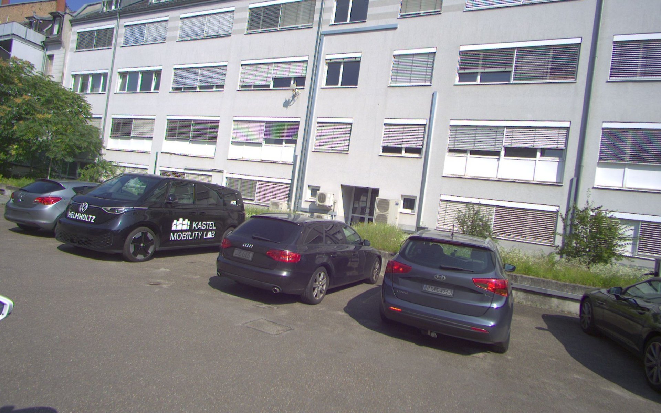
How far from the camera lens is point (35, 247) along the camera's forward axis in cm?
718

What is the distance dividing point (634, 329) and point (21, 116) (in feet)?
85.7

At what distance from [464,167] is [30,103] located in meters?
22.9

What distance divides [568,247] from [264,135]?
14.3 metres

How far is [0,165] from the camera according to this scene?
20701mm

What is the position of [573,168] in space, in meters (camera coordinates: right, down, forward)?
(8.90, -1.69, 12.52)

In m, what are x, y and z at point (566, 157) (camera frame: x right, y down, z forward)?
(8.74, -2.09, 12.69)

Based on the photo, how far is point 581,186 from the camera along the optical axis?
40.5 ft

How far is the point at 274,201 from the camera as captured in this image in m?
17.0

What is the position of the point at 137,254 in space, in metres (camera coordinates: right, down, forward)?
(-4.12, 0.79, 7.20)

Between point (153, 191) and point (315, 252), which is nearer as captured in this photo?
point (315, 252)

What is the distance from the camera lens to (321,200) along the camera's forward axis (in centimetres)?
1606

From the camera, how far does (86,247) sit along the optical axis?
6.70m

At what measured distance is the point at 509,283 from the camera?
424cm

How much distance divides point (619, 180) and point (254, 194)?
15628mm

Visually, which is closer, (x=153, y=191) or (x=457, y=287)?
(x=457, y=287)

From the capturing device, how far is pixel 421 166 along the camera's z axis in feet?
48.2

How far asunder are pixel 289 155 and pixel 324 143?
6.82 ft

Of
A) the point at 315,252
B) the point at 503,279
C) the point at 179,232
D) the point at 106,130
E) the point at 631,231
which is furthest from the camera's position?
the point at 106,130

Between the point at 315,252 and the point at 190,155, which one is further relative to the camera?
the point at 190,155

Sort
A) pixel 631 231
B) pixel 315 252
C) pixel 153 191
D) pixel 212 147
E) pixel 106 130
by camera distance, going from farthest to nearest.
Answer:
pixel 106 130 → pixel 212 147 → pixel 631 231 → pixel 153 191 → pixel 315 252

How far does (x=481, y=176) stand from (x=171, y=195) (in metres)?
11.6

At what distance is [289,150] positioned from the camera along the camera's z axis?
17.5 metres
